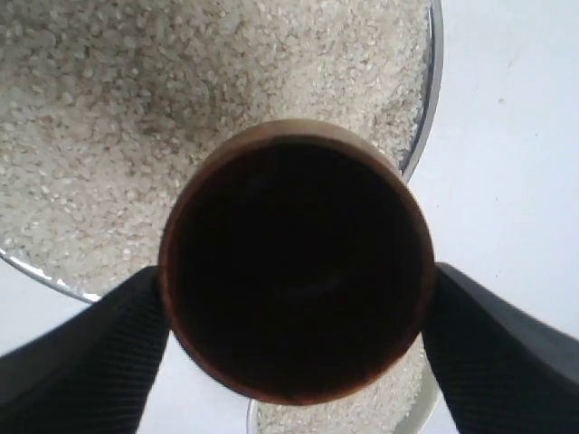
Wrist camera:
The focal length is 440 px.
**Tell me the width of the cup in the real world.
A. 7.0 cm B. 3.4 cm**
A. 7.0 cm

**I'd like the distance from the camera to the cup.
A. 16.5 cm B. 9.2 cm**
A. 16.5 cm

